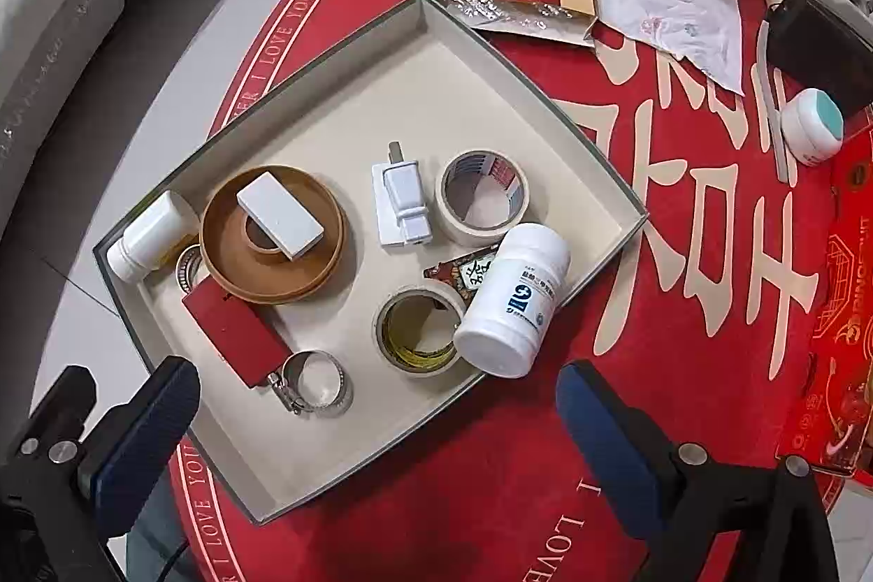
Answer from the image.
Q1. Ignore everything else; how wide is the white block at (281, 214)?
A1. 2.5cm.

Q2. how far is the red card at (239, 332) from the white block at (281, 214) in real life
A2. 7.2cm.

Q3. Which is the far one, the metal clamp at (316, 381) or the large white bottle at (518, 311)?
A3. The metal clamp.

Q4. I'd like to know the distance between the white plug at (407, 200) and the shallow grey tray at (442, 88).
A4. 9.9cm.

Q5. How far off is the white block at (281, 214) from whoever took this picture?
A5. 22.4cm.

